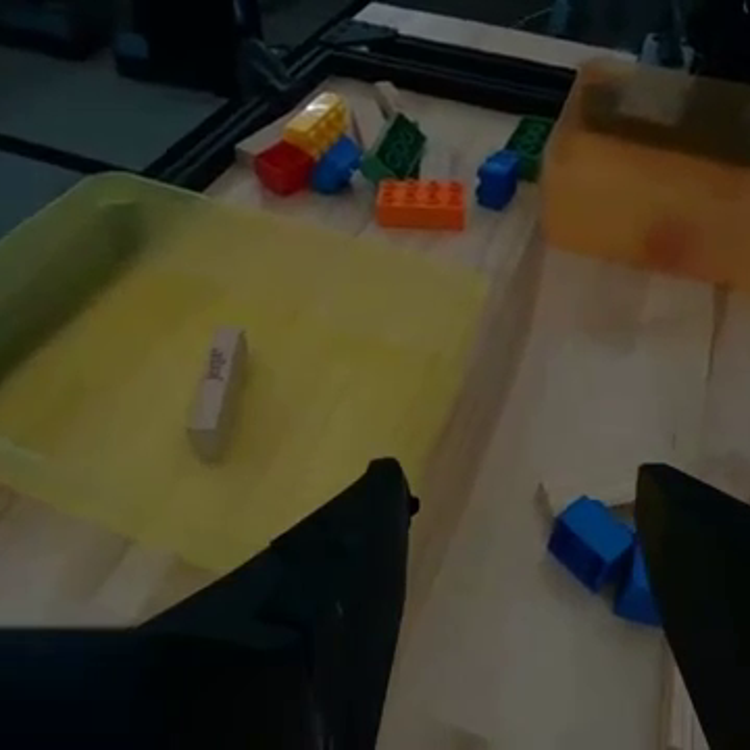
### Please identify which of the small blue brick @ (588, 544) and the yellow tray @ (34, 367) is closest to the gripper fingertips.
Pretty sure it's the small blue brick.

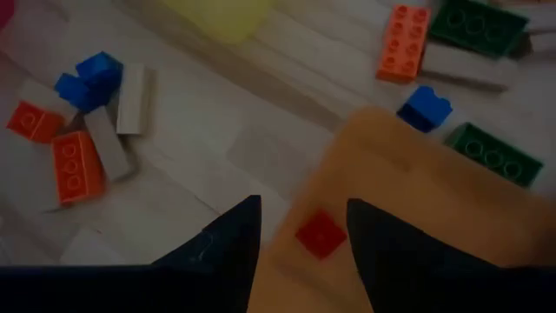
### Please identify which of the small blue block @ (426, 107) and the small red brick @ (321, 236) is closest to the gripper fingertips.
Pretty sure it's the small red brick.

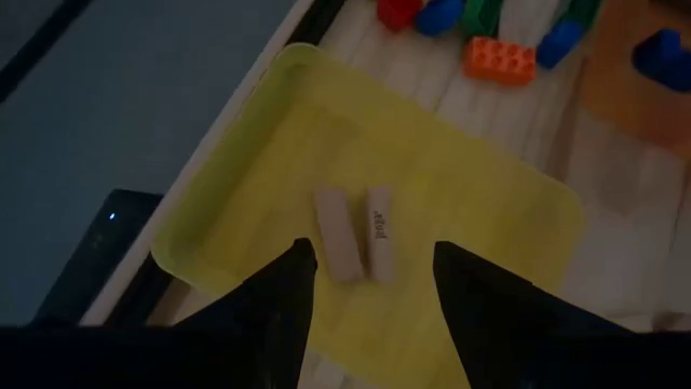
### Please identify which of the blue brick @ (565, 36) and the orange brick @ (498, 61) is closest to the gripper fingertips.
Pretty sure it's the orange brick.

